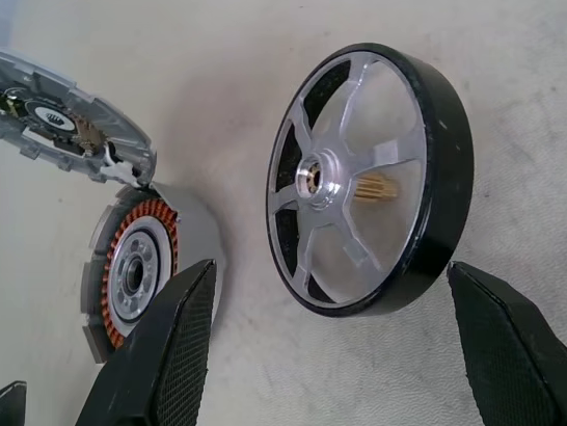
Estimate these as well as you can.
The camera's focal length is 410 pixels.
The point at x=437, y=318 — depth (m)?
0.128 meters.
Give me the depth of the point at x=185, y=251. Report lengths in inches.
6.8 inches.
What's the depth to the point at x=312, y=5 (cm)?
19.2 centimeters.
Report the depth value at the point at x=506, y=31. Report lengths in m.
0.132 meters.
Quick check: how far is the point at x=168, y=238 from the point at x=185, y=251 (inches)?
0.7 inches.
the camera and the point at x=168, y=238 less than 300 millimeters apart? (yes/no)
Yes.
